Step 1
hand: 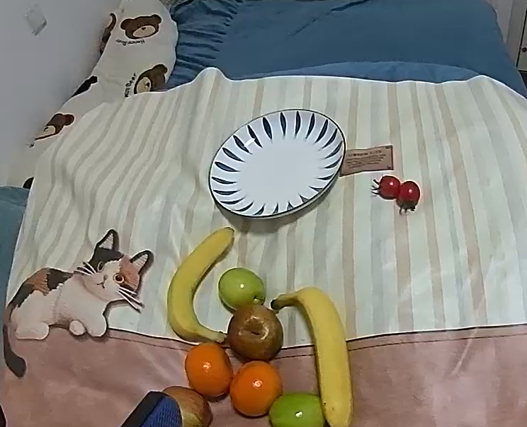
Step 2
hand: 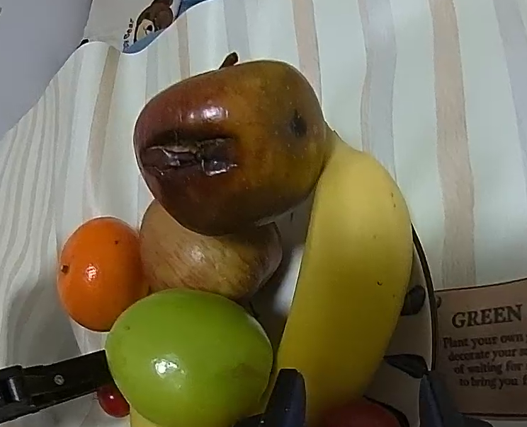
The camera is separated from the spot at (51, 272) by 0.308 meters.
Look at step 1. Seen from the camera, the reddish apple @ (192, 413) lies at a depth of 0.433 meters.
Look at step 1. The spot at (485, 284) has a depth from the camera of 0.418 meters.
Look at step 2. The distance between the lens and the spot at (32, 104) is 1.038 meters.
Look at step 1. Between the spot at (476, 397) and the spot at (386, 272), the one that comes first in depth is the spot at (476, 397).
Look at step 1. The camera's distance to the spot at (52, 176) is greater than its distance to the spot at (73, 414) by 0.250 meters.
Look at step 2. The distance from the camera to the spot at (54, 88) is 0.343 meters.
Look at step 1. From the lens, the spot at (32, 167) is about 1.179 meters away.
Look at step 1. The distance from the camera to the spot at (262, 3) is 1.686 meters.
